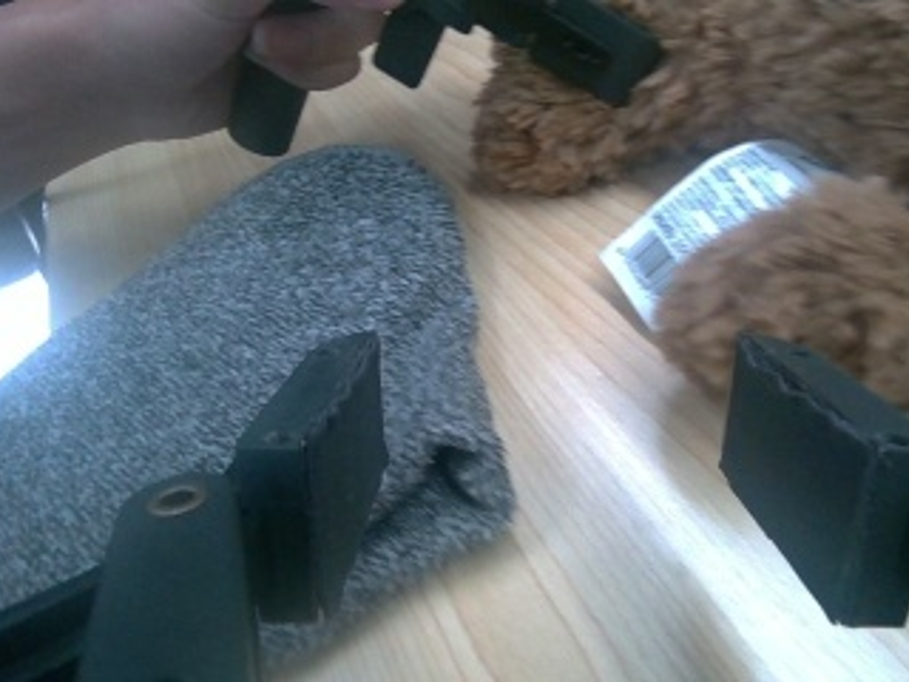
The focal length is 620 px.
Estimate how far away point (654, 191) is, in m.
0.22
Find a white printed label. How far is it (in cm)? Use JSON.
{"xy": [742, 183], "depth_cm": 16.9}
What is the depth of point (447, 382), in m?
0.15
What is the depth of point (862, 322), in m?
0.14
